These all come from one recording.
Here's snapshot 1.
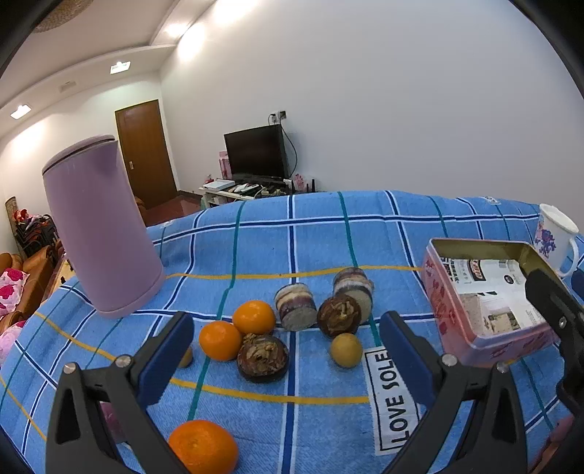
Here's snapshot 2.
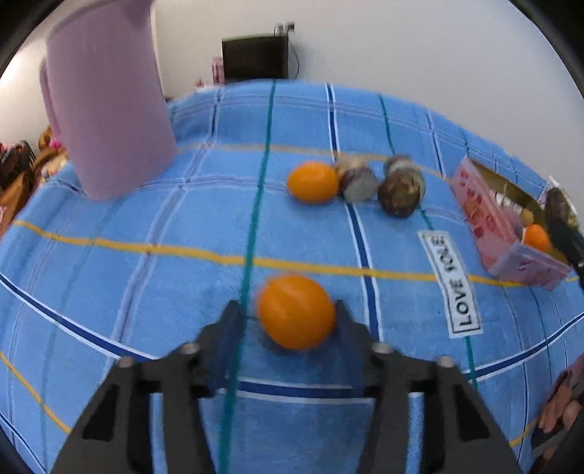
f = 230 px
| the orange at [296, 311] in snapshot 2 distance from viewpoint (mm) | 97 |
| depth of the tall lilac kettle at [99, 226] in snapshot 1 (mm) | 194 |
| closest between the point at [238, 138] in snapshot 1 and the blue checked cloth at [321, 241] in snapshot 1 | blue checked cloth at [321, 241] in snapshot 1 |
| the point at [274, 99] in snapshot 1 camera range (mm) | 1539 |
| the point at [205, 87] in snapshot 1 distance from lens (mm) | 2067 |
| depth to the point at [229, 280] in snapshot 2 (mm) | 137 |
